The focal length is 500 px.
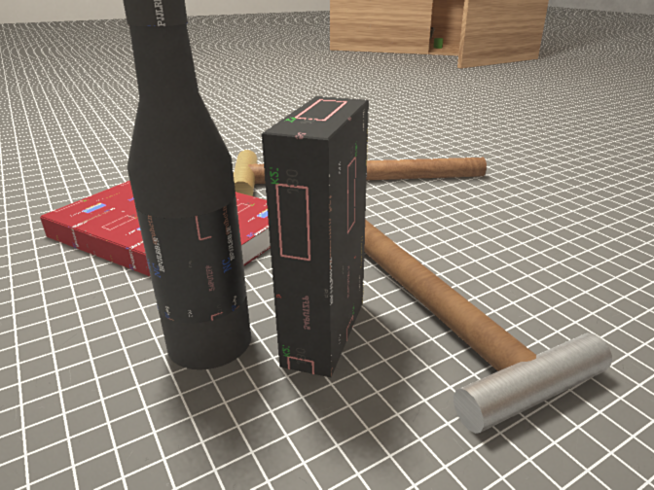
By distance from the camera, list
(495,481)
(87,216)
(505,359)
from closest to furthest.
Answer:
(495,481)
(505,359)
(87,216)

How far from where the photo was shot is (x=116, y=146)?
2.511ft

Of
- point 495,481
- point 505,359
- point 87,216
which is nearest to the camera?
point 495,481

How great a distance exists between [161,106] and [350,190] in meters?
0.119

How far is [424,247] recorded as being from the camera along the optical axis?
0.487m

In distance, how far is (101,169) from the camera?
2.231ft

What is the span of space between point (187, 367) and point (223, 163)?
0.146 m

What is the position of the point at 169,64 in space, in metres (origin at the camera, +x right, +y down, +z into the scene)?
(-0.081, -0.094, 0.263)

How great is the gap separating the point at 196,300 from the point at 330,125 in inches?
5.41

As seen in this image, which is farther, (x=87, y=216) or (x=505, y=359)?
(x=87, y=216)

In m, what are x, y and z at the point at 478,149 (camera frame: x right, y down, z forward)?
(0.229, -0.145, 0.745)

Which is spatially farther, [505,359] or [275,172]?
[505,359]

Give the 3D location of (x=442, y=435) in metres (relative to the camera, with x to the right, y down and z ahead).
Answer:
(0.068, 0.112, 0.292)

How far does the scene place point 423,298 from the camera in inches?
15.28

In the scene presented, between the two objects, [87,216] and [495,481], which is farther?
[87,216]

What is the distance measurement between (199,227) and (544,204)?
43.0 cm

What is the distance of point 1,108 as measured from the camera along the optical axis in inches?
37.98

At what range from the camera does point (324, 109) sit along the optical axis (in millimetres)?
305

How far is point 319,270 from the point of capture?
0.295 m

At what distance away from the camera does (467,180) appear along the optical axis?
0.638 m

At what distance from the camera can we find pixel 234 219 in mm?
314

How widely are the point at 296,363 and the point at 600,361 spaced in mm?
199

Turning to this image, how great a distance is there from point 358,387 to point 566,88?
3.415 ft
